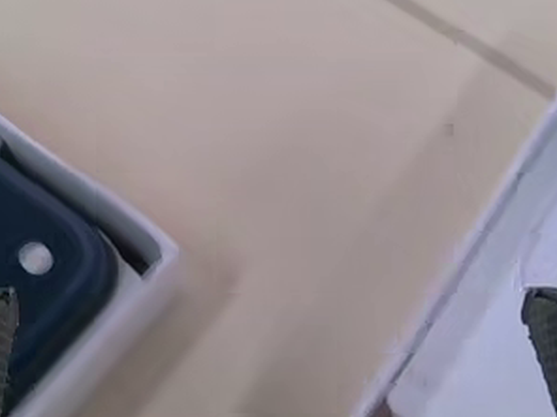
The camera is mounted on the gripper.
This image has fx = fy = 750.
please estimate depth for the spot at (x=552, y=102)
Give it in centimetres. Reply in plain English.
The spot at (x=552, y=102) is at a depth of 21 cm.

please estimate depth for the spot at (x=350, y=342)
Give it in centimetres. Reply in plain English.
The spot at (x=350, y=342) is at a depth of 18 cm.

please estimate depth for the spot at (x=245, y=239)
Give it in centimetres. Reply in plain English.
The spot at (x=245, y=239) is at a depth of 19 cm.

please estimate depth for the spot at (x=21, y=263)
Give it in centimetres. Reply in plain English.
The spot at (x=21, y=263) is at a depth of 16 cm.

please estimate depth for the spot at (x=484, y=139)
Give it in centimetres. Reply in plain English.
The spot at (x=484, y=139) is at a depth of 21 cm.

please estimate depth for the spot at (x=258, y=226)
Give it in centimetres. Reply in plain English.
The spot at (x=258, y=226) is at a depth of 20 cm.

